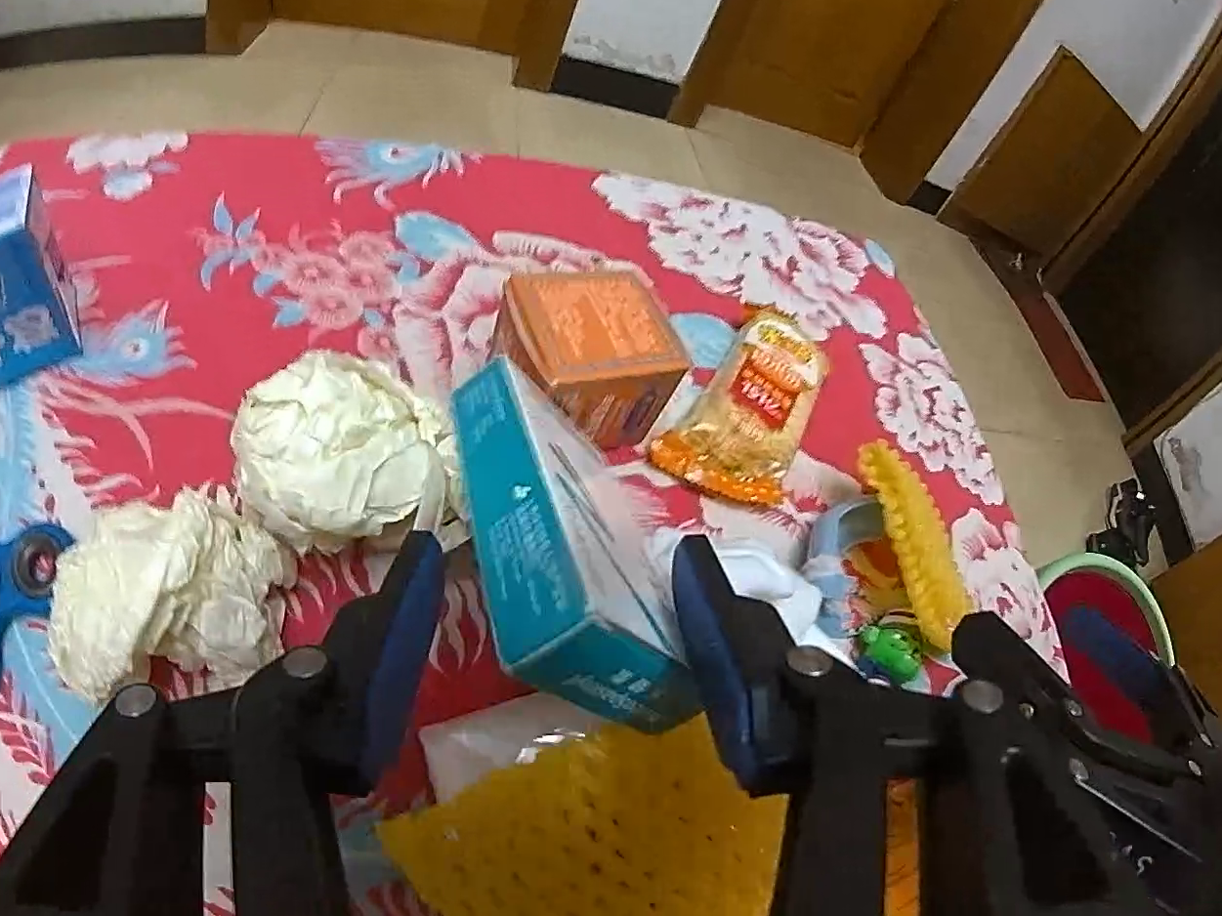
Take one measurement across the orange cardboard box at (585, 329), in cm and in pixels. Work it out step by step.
Physical size: about 6.2 cm
Edge pixels: (523, 272), (665, 404)
Apparent size = sqrt((665 - 523)^2 + (404 - 272)^2) = 194 px
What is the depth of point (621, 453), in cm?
20.9
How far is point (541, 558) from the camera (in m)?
0.10
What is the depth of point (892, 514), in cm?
18.8
